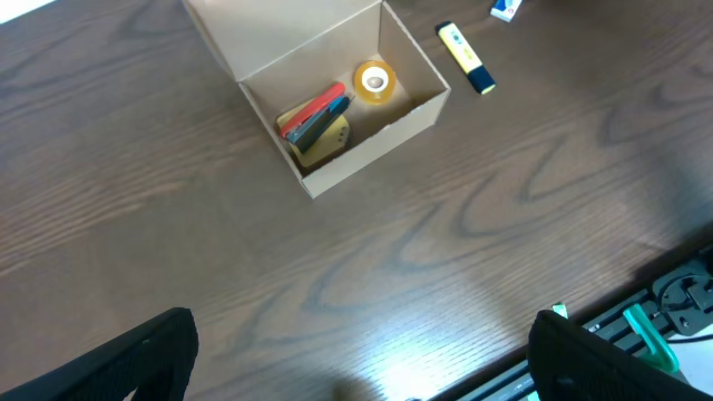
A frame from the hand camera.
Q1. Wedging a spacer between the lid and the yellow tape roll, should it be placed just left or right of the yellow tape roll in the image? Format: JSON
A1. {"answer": "left"}

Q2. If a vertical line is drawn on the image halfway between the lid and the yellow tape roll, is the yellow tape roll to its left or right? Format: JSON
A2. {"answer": "right"}

